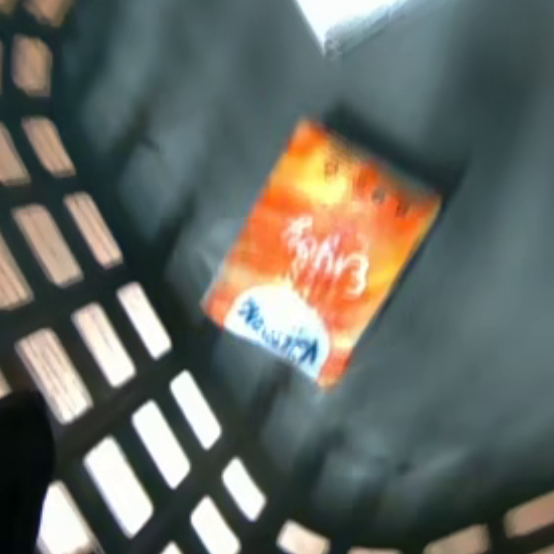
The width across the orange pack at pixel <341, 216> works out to 5.1 centimetres.
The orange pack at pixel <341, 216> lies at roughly 20.4 centimetres from the camera.
